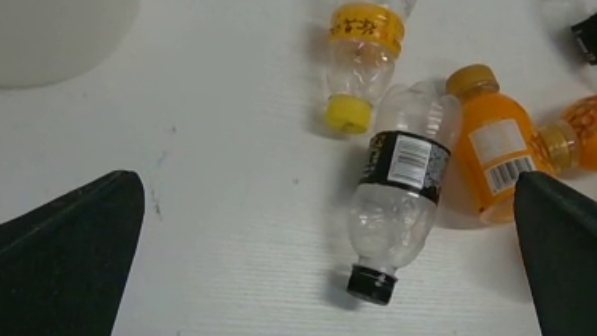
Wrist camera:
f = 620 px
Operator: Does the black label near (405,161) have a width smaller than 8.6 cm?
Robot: yes
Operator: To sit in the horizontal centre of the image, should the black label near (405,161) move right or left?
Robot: left
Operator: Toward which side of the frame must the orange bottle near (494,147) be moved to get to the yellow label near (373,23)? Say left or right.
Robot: left
